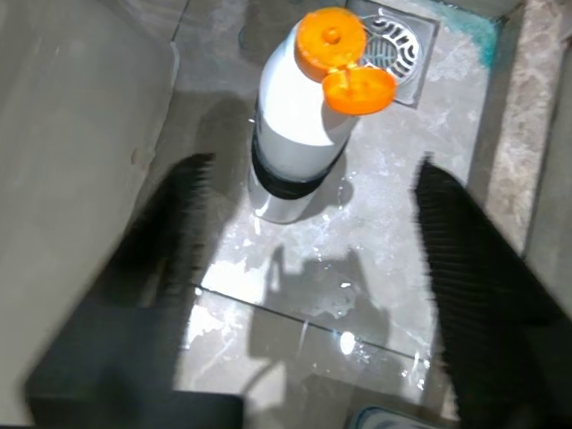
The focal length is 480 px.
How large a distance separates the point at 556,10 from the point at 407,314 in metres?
0.334

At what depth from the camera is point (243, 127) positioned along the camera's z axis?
48.6 centimetres

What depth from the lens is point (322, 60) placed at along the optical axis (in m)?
0.210

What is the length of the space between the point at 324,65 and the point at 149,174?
1.010 feet

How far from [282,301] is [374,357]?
102mm

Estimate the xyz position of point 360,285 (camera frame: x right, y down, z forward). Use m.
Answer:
(0.070, 0.068, 0.467)

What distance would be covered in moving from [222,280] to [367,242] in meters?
0.146

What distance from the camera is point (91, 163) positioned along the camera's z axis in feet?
1.148

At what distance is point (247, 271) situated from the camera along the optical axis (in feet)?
1.517

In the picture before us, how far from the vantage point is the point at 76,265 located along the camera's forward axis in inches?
13.95

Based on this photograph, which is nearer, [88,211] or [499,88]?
[88,211]

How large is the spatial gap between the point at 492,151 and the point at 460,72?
106mm

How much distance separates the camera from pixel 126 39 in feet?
1.191

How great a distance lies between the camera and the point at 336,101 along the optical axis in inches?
7.84

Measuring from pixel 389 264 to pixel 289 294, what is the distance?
101mm

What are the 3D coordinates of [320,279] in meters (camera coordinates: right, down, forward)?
(0.032, 0.062, 0.466)

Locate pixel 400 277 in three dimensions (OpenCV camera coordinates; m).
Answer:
(0.109, 0.060, 0.469)

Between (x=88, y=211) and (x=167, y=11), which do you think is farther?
(x=167, y=11)

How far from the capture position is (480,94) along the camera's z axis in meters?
0.504

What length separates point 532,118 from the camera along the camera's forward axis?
1.480ft
